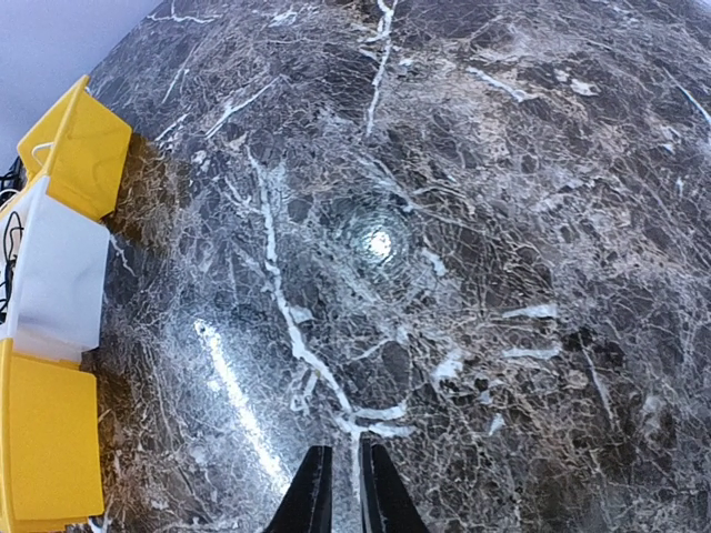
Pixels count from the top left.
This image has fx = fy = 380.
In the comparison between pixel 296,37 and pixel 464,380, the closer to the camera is pixel 464,380.
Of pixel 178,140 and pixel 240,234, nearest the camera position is pixel 240,234.
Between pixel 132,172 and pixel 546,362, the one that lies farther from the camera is pixel 132,172.
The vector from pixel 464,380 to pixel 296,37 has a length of 28.2 cm.
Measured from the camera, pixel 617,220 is 13.8 cm away.
